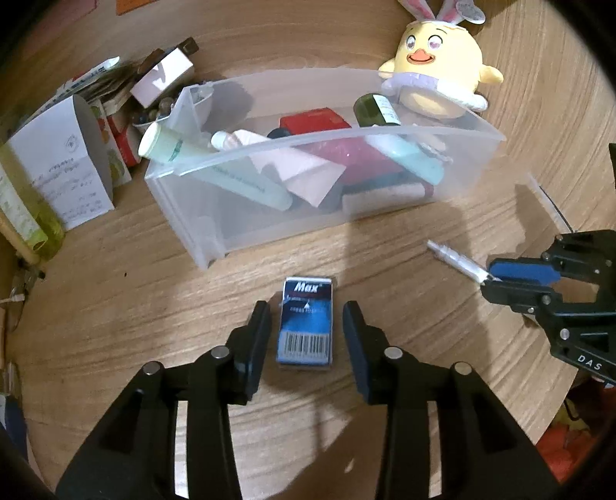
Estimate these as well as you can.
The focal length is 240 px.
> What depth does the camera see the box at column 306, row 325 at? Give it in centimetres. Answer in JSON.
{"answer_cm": 11.7}
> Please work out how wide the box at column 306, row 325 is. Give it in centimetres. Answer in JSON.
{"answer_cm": 2.7}
